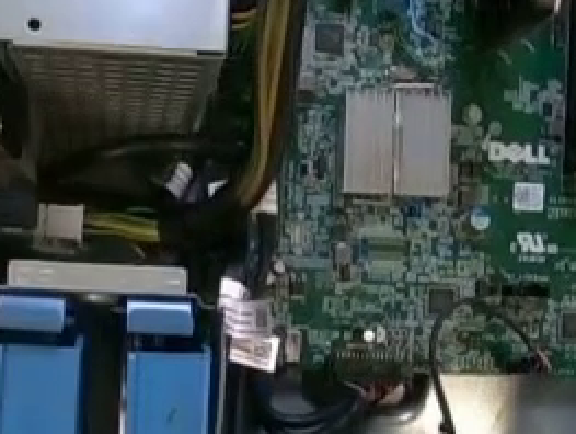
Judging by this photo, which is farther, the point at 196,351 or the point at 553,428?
the point at 553,428

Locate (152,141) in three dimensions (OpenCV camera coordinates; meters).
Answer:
(-0.043, -0.023, 0.271)

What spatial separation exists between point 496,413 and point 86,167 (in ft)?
0.707

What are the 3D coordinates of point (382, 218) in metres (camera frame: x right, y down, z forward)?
(0.038, 0.001, 0.371)

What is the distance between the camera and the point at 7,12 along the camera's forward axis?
0.666 feet

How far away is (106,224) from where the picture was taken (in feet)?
0.900

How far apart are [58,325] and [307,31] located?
0.208 meters

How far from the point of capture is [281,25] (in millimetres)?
285

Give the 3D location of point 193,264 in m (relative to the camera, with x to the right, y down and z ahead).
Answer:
(-0.033, 0.016, 0.299)

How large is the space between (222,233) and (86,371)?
0.281 ft

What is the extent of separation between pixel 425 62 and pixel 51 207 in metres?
0.185

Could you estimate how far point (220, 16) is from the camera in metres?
0.213

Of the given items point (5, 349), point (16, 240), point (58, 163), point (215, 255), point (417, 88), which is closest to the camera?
point (5, 349)

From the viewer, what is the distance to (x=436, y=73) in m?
0.381

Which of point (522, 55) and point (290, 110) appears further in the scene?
point (522, 55)

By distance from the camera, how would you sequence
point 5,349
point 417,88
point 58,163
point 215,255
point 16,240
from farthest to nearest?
point 417,88, point 215,255, point 58,163, point 16,240, point 5,349

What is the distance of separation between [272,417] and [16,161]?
156 mm

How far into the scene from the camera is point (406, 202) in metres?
0.373

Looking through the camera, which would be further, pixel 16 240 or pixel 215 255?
pixel 215 255

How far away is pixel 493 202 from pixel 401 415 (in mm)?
98

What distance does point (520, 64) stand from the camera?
0.389m

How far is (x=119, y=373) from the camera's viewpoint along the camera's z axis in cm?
23.1

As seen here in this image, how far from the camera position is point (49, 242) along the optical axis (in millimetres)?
263
